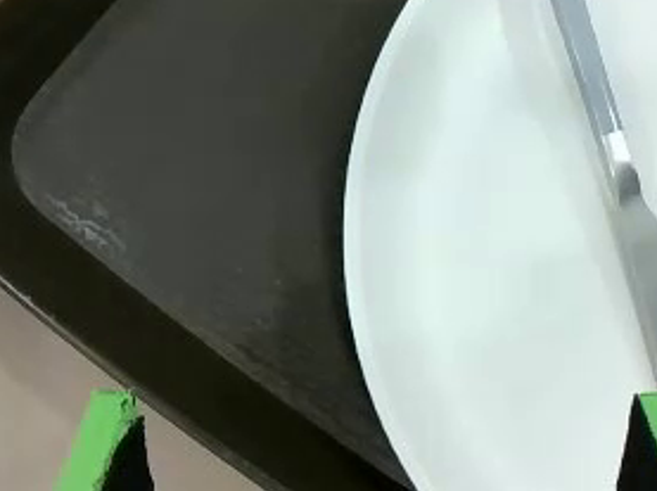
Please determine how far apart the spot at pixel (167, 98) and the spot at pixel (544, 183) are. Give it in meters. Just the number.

0.112

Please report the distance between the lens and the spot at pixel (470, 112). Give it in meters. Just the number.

0.238

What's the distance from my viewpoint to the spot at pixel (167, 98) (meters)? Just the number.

0.244

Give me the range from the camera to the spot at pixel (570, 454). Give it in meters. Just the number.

0.239

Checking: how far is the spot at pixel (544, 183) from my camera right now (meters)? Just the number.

0.243

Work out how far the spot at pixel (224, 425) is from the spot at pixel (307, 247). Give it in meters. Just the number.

0.058

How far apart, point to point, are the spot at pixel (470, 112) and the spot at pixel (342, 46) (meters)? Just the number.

0.044

